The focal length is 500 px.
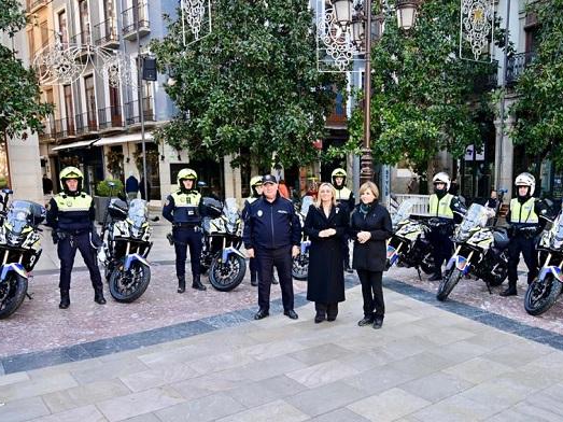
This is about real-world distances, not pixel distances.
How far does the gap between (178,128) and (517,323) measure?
1158 centimetres

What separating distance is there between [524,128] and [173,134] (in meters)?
9.70

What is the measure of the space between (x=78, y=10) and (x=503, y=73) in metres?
20.4

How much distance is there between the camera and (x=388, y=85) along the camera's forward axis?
14521 millimetres

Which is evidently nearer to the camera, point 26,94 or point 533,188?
point 533,188

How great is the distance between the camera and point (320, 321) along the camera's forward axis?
567cm

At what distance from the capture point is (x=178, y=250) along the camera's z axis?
7.20m

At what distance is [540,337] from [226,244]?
435cm

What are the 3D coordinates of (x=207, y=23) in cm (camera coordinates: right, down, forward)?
(-203, -513, 1364)

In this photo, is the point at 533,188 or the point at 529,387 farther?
the point at 533,188

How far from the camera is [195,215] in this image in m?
7.12

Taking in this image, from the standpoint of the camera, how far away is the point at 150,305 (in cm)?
656

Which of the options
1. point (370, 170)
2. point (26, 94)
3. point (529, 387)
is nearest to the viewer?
point (529, 387)

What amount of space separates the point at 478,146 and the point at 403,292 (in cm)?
985

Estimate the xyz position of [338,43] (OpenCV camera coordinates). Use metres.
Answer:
(1.33, -3.91, 11.60)

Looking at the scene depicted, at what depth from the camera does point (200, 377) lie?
13.9 ft

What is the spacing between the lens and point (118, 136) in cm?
2330

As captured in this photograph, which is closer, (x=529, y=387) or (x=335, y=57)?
(x=529, y=387)

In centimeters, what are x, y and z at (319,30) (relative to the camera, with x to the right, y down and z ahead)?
(103, -494, 1363)

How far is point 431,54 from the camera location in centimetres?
1371

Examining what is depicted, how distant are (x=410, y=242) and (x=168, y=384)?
4847 millimetres

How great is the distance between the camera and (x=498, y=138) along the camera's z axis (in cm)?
1635

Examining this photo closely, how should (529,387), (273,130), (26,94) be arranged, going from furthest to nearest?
(273,130) → (26,94) → (529,387)
